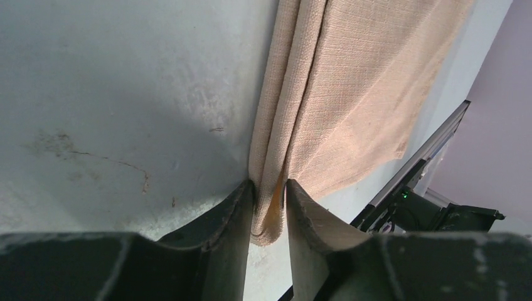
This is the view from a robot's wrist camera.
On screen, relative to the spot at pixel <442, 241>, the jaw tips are higher.
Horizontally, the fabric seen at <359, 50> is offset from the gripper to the right.
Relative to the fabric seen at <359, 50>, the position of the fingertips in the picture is lower.
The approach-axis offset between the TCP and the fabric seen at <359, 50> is 6.2 centimeters.
